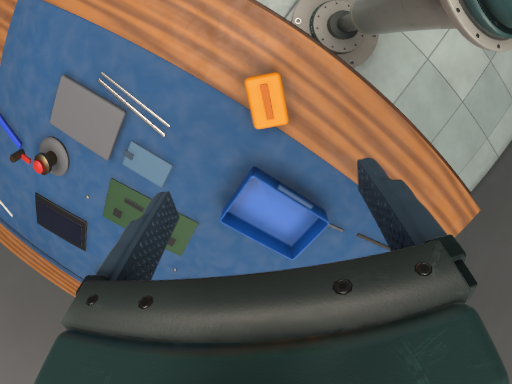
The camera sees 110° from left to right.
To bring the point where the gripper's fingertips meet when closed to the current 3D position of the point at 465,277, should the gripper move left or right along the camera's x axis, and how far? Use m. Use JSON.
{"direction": "right", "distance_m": 0.058}

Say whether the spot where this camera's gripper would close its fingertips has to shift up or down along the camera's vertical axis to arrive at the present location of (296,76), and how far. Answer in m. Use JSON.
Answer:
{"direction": "up", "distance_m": 0.192}

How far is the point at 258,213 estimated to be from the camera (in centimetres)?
54.4

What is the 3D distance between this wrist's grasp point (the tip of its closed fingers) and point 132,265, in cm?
8.2

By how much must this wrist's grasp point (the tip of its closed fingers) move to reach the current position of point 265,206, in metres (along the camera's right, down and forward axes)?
(0.015, 0.030, 0.382)

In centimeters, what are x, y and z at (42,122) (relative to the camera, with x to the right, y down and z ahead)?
(-49.1, -16.0, 46.0)

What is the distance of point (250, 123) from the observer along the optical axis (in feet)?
1.497

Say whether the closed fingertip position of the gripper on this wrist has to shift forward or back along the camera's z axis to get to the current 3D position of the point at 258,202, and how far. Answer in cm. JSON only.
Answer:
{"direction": "forward", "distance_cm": 37.8}

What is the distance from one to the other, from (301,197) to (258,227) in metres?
0.130

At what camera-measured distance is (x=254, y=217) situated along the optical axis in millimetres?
549

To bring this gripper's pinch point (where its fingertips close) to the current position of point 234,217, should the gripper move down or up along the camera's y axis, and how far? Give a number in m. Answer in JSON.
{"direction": "down", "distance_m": 0.053}

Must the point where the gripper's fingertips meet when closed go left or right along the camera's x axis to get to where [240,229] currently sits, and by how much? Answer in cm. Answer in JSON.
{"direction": "left", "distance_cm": 3.5}

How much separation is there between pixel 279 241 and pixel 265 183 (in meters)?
0.168

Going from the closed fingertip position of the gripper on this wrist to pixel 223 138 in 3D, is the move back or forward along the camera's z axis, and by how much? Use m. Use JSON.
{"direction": "forward", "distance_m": 0.319}

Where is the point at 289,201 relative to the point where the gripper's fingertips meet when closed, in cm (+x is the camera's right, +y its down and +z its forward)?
(6.3, 2.0, 37.4)

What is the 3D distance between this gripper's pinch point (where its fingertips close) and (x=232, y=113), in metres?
0.329

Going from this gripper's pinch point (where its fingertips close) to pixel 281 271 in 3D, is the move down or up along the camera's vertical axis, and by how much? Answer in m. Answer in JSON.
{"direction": "down", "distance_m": 0.021}

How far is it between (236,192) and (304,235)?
17.8 cm

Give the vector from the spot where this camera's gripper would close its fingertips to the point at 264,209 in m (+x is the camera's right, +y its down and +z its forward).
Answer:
(0.013, 0.037, 0.386)

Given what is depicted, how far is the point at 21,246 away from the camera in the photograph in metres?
0.683
